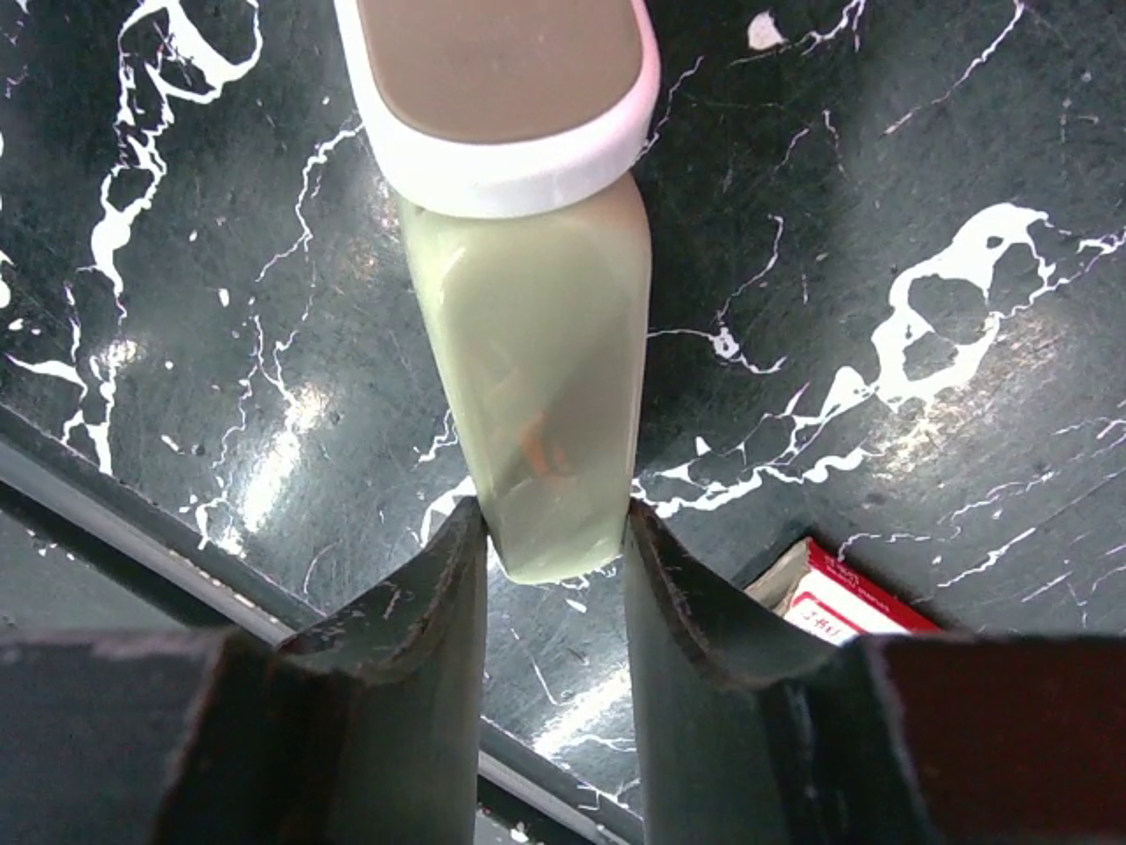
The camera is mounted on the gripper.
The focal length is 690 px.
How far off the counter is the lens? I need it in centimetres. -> 14.1cm.
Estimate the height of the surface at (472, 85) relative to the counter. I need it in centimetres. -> 6.2cm.
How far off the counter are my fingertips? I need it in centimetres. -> 2.3cm.
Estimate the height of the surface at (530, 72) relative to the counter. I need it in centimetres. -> 6.0cm.
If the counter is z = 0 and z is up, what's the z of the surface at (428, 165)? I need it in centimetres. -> 6.5cm.
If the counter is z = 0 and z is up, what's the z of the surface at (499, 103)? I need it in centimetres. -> 6.2cm.
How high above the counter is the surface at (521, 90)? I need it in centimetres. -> 6.1cm.
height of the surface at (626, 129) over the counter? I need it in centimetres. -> 5.8cm.
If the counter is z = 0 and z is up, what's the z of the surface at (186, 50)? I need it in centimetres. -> 0.0cm.
